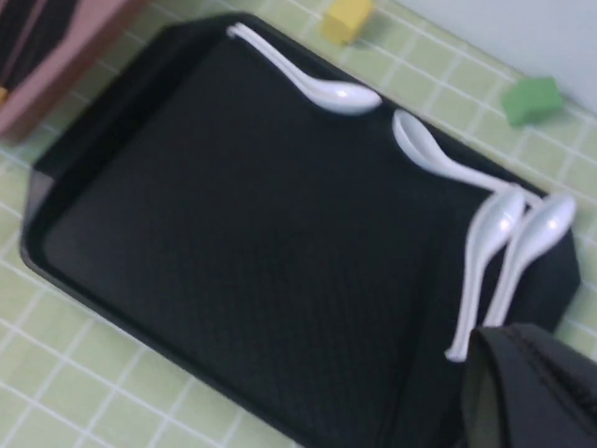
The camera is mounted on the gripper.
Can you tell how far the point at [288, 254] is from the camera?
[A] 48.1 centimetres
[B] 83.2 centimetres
[A]
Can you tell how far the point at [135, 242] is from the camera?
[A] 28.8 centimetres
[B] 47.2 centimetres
[B]
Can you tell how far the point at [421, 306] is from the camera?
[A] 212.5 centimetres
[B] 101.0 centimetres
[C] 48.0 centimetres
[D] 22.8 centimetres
[C]
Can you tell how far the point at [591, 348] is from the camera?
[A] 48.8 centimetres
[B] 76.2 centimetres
[A]
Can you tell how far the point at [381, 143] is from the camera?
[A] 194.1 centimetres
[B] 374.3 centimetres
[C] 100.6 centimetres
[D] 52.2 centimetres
[D]
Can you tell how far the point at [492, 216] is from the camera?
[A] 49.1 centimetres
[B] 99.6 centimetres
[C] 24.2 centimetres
[A]
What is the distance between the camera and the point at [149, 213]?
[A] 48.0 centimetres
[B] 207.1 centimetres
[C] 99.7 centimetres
[A]
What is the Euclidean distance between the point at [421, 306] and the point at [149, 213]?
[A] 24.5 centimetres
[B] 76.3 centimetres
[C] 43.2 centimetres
[A]
